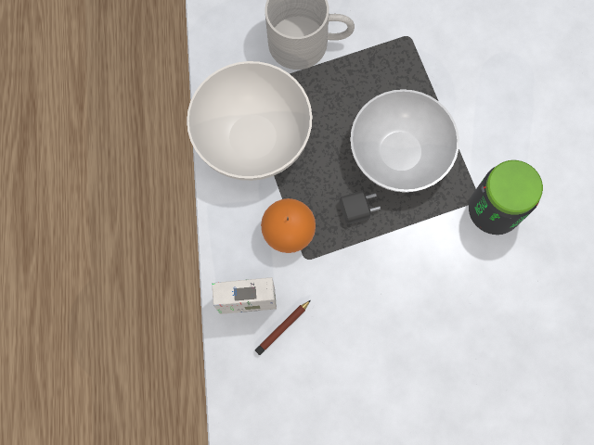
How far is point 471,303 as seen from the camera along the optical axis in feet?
3.455

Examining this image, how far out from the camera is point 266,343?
1033mm

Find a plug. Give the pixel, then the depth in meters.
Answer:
[356,207], 1.064 meters

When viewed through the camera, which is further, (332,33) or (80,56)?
(80,56)

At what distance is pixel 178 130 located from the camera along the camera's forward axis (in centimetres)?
195.1

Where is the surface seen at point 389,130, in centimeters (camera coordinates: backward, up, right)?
(-111.0, 13.0, 13.0)

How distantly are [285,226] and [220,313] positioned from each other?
149 millimetres

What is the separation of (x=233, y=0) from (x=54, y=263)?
952 millimetres

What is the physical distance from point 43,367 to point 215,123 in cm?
97.0

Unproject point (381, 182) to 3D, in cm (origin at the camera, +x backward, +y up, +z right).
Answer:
(-107.1, 5.5, 11.5)

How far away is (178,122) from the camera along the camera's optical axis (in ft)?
6.418

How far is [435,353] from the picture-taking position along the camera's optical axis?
103.7cm

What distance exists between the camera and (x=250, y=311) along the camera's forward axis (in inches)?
41.30

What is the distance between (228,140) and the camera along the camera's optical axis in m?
1.109

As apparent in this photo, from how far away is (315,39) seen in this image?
41.96 inches

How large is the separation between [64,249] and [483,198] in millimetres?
1188

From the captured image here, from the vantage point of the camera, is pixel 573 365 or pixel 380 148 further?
pixel 380 148

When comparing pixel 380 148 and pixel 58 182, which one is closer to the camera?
pixel 380 148
